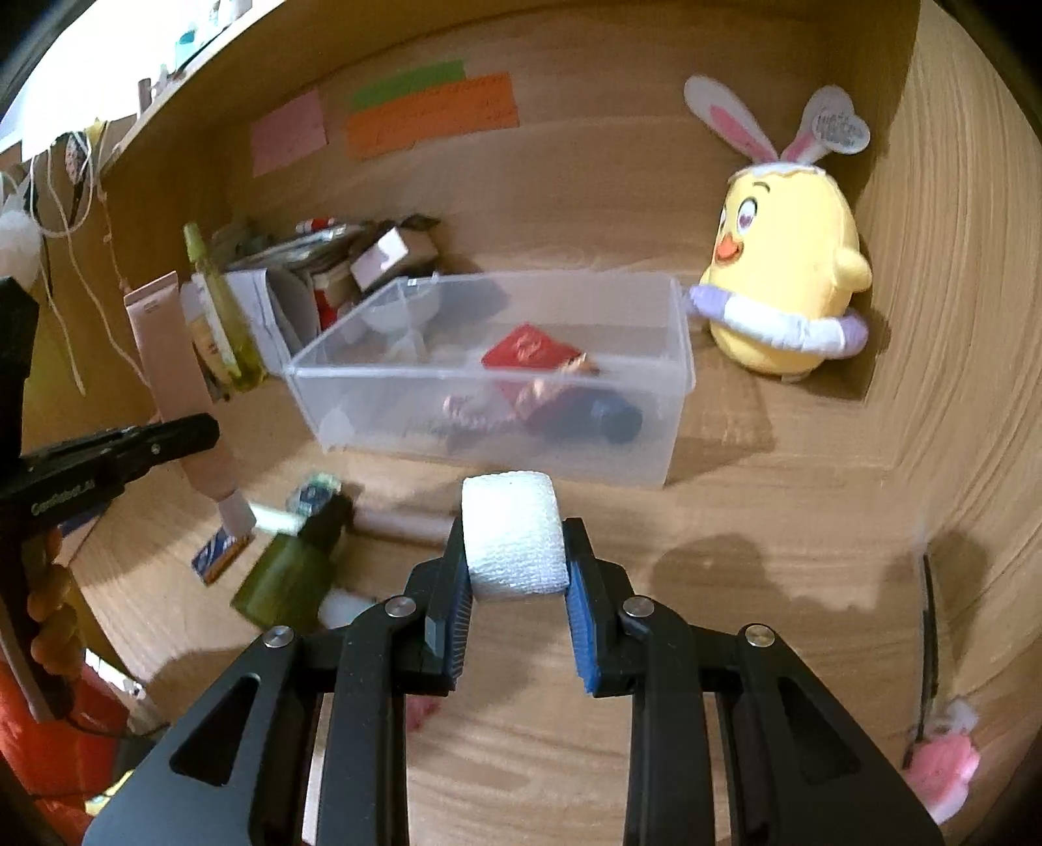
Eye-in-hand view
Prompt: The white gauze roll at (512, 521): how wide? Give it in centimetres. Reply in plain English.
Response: 2.5 cm or so.

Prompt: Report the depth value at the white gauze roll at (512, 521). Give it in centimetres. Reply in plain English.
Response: I'd estimate 10.0 cm.

